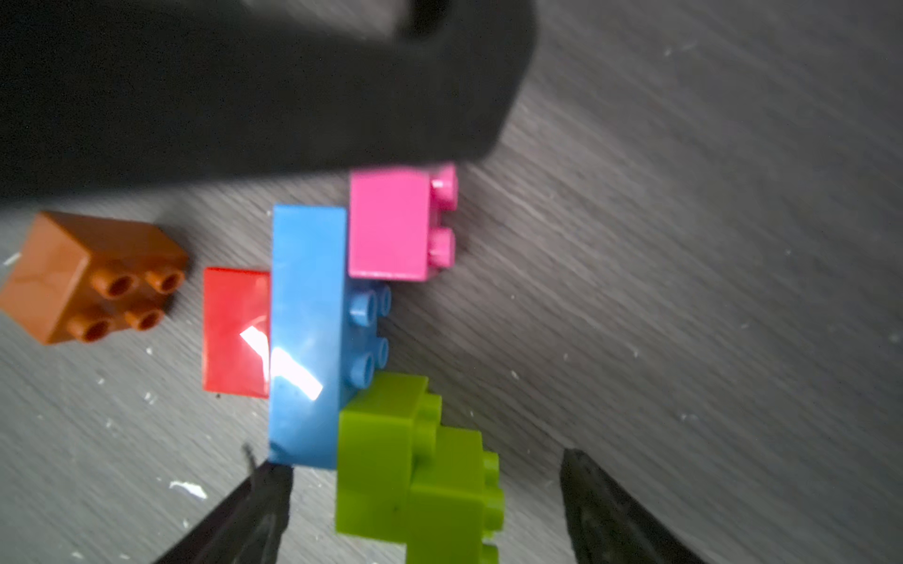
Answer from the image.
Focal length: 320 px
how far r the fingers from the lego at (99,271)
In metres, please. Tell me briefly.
Roughly 0.111 m.
